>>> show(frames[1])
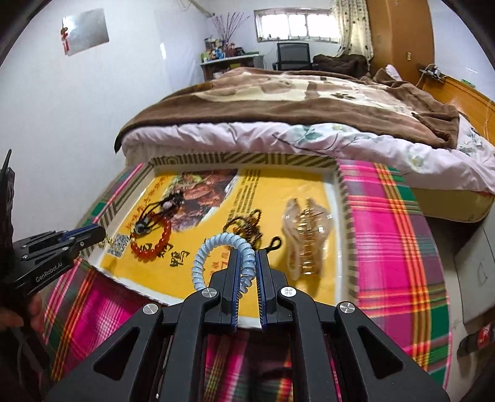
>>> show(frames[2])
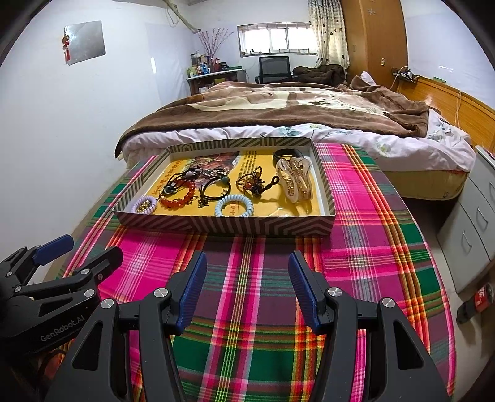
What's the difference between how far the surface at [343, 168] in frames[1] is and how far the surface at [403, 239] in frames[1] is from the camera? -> About 0.108 metres
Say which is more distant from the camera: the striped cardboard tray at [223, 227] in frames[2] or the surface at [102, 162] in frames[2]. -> The surface at [102, 162] in frames[2]
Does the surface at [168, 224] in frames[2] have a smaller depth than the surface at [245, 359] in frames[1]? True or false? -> False
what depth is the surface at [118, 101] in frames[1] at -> About 1.087 metres
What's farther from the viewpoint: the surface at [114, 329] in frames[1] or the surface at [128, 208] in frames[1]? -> The surface at [128, 208] in frames[1]
